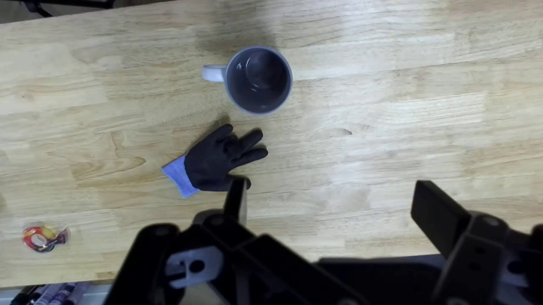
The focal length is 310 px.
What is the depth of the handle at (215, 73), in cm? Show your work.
True size ≈ 3.1 cm
Edge pixels: (201, 73), (224, 73)
Size in pixels = 224 − 201 = 23 px
Distance = focal length × true size ÷ size in pixels = 310 × 3.1 ÷ 23 = 41.8 cm
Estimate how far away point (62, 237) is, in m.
0.62
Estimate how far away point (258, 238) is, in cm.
9.8
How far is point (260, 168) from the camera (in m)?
0.57
